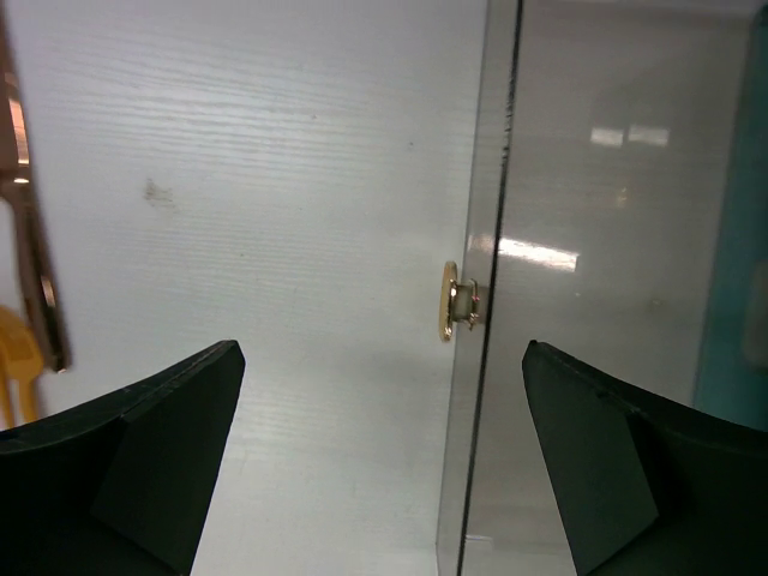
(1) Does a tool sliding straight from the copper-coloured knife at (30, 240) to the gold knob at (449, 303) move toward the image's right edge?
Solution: yes
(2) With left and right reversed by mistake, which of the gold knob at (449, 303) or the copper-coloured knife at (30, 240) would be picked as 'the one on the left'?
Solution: the gold knob
